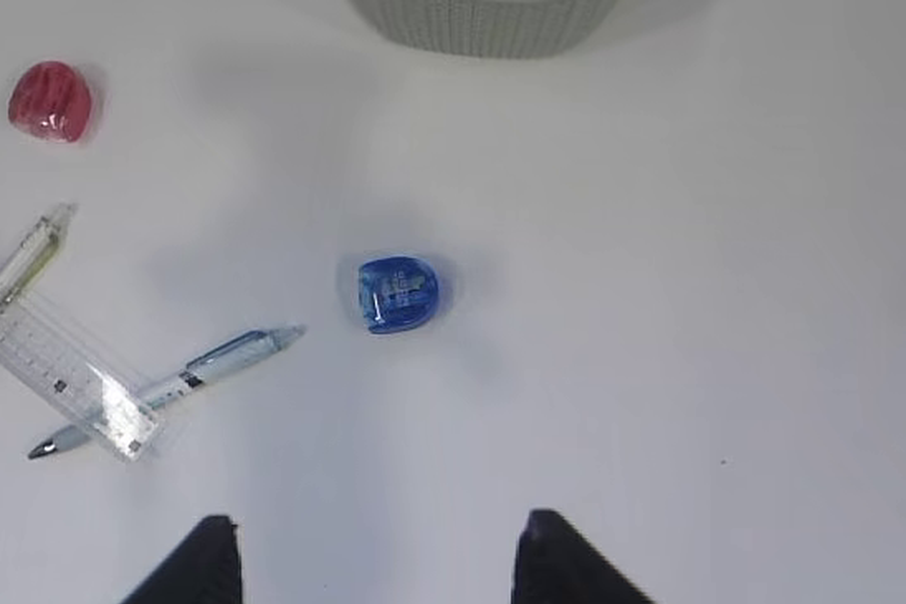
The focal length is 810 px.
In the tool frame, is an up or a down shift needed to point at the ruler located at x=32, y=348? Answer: Down.
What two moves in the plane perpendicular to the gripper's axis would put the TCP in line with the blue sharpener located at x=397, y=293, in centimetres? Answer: Right 1.8 cm / down 6.1 cm.
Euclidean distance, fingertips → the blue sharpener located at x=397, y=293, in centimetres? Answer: 28.9 cm.
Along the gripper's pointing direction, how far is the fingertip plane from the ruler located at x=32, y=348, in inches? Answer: 11.8 in.
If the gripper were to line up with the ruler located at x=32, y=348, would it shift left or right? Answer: Left.
